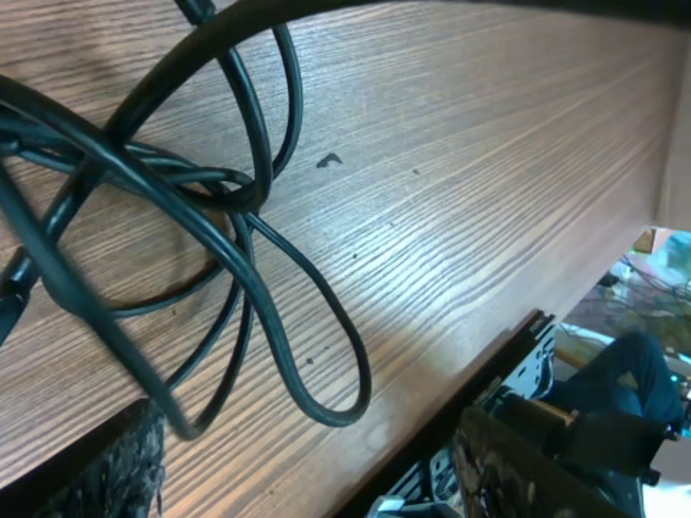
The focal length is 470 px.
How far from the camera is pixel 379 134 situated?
0.296 meters

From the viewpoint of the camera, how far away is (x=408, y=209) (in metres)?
0.336

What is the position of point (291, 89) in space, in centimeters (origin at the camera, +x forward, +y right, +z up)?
(23.7, -2.8, 8.6)

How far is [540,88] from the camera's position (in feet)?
1.381

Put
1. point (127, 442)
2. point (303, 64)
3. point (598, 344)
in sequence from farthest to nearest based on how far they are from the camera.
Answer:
point (598, 344)
point (303, 64)
point (127, 442)

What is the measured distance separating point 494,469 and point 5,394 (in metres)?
0.199

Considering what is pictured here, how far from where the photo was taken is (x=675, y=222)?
30.36 inches

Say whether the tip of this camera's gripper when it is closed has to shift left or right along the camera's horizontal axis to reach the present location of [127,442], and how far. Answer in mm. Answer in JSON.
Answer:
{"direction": "left", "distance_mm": 29}

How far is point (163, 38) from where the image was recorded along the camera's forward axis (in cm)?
19.2

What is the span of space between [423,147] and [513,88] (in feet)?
0.388

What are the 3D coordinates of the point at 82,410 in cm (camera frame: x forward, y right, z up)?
(20.9, -12.3, -7.1)

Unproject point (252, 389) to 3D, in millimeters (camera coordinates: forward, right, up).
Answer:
(280, -57, -79)

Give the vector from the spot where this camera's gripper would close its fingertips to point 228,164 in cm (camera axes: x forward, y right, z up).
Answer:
(13.4, -5.1, 8.1)

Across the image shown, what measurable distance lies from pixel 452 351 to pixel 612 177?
1.124 ft

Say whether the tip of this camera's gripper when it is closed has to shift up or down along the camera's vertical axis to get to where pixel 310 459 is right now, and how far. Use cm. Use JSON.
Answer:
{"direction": "down", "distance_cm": 11.2}

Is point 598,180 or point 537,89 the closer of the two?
point 537,89

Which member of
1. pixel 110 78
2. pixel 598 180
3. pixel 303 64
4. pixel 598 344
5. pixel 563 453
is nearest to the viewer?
pixel 110 78

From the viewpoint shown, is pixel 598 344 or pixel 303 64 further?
pixel 598 344

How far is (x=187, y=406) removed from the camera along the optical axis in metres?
0.250

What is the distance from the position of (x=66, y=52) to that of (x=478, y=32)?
276 millimetres

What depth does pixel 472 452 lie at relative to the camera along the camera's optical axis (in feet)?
0.291

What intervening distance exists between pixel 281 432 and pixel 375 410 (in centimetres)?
9.6

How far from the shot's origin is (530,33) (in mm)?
386

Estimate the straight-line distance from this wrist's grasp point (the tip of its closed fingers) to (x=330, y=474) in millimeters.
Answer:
296

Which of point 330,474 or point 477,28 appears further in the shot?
point 330,474

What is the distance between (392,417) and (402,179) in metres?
0.204

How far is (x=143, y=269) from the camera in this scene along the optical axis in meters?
0.213
